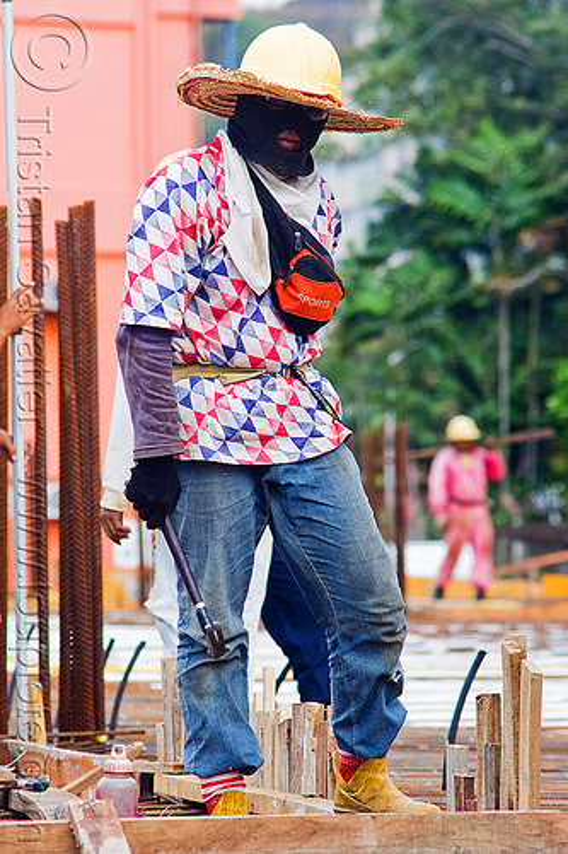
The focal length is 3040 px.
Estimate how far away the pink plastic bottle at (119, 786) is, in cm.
662.5
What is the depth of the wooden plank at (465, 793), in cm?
653.9
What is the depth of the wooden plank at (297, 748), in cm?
767.2
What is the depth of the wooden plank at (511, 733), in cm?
621.5
